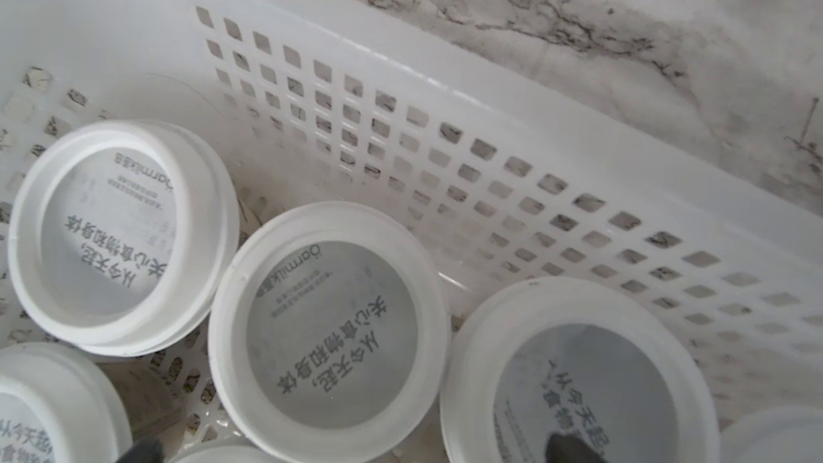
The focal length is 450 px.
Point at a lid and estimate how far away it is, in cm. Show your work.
Location: (326, 325)
Opposite edges: (210, 335), (448, 335)
Size in pixels = 448 - 210 = 238 px
Physical size ~ 6.3 cm
Depth = focal length * physical size / size in pixels = 450 * 6.3 / 238 = 11.9 cm
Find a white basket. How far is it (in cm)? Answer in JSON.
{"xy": [336, 107], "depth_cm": 14.5}
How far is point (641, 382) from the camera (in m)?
0.12
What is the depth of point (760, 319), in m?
0.12
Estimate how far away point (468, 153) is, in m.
0.13
